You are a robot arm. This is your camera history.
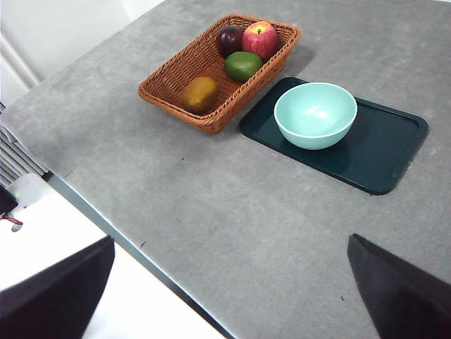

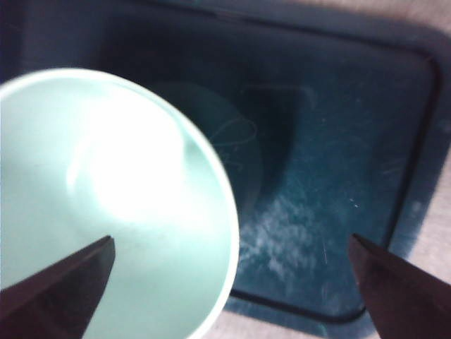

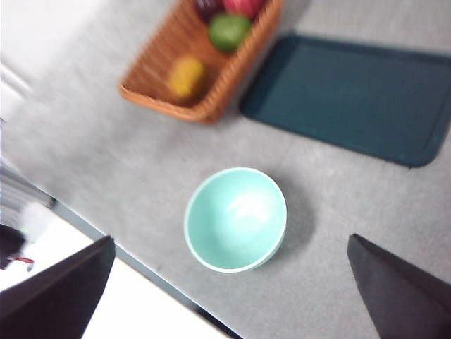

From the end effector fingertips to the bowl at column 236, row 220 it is 28cm.
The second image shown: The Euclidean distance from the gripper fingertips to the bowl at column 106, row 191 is 9cm.
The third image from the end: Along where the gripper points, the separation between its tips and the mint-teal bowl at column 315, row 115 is 42cm.
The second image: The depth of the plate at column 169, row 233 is 17cm.
